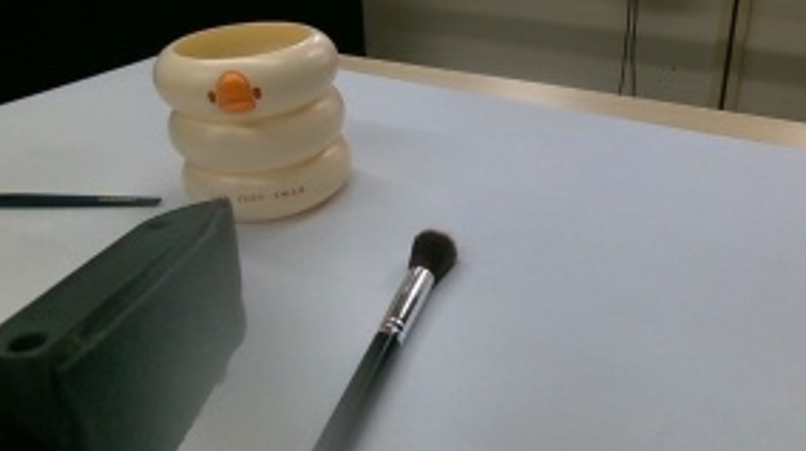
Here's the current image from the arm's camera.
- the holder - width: 0.098m.
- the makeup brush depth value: 0.251m.
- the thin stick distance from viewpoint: 0.391m.
